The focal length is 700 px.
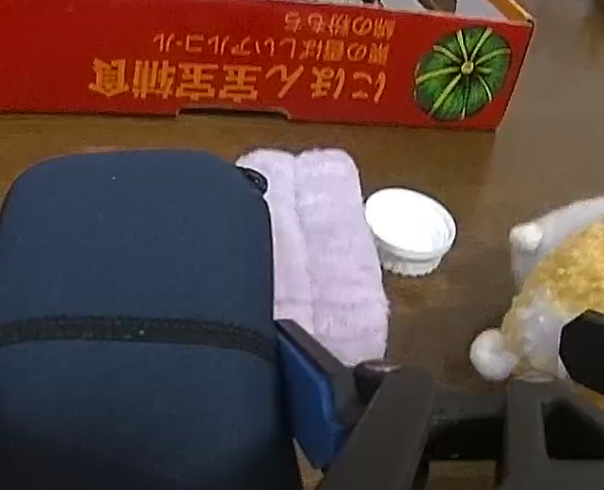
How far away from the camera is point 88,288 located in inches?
5.34

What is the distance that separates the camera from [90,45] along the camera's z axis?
314 millimetres

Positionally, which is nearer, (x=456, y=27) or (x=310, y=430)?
(x=310, y=430)

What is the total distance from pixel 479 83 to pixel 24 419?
32.7cm

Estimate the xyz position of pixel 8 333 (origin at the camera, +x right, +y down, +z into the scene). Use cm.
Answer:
(-5.6, 1.8, 12.7)

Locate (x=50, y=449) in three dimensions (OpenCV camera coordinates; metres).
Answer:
(-0.043, 0.037, 0.115)

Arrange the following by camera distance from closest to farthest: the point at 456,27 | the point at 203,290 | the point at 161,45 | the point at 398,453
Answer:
the point at 398,453 < the point at 203,290 < the point at 161,45 < the point at 456,27

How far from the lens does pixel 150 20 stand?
0.312 metres

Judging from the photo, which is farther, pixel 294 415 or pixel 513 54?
pixel 513 54

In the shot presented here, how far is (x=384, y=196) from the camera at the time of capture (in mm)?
306

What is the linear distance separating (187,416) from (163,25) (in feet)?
0.786

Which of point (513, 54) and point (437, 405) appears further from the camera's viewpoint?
point (513, 54)

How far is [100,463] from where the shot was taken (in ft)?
0.378

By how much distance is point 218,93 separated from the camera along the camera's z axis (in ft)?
1.148

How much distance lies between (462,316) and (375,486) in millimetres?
217

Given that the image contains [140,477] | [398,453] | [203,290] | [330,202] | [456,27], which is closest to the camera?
[398,453]

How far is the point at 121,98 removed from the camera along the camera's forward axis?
339 mm

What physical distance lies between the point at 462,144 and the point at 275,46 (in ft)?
0.410

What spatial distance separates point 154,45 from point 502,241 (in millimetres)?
192

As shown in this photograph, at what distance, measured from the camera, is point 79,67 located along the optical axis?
0.321m

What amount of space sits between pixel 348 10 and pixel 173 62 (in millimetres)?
91

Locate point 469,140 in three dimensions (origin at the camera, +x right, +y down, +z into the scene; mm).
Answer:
(98, -57, 395)

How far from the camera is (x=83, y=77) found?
32.5 centimetres
